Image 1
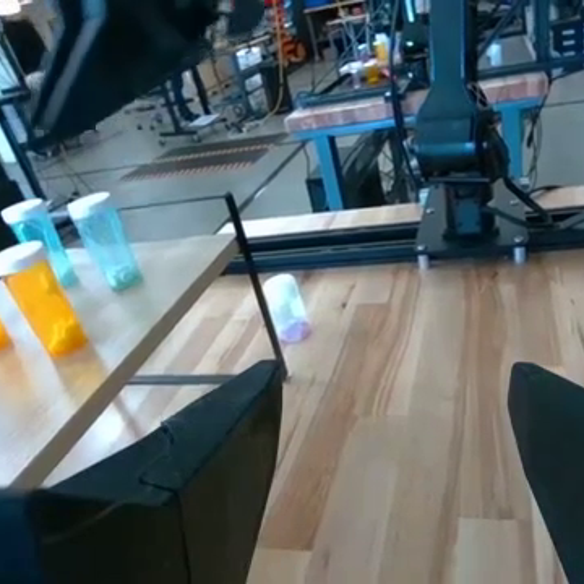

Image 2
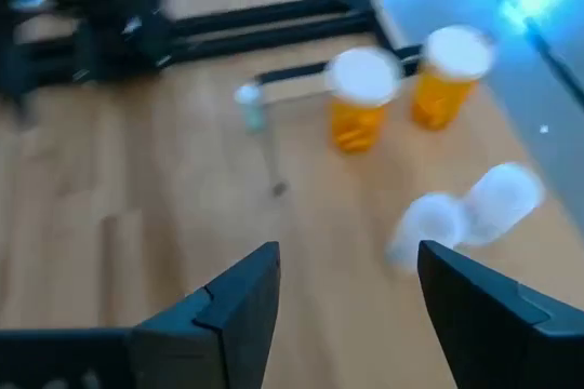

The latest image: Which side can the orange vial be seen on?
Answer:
Right
